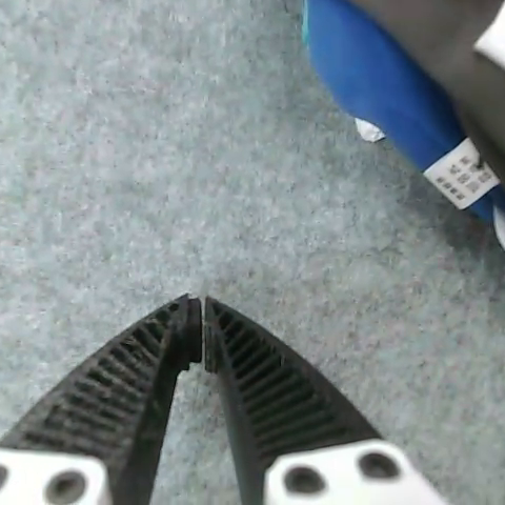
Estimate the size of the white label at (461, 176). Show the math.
Physical size ≈ 1.4 cm
Edges: (445, 154), (478, 198)
Size in pixels = √((478 - 445)² + (198 - 154)²) = 55 px
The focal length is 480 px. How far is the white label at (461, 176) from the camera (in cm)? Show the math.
Depth = focal length × physical size / size in pixels = 480 × 1.4 / 55 = 12.2 cm
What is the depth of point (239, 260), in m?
0.14
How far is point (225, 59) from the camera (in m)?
0.14
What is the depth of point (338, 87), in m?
0.11
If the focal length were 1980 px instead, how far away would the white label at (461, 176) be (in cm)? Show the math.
Depth = focal length × physical size / size in pixels = 1980 × 1.4 / 55 = 50.4 cm
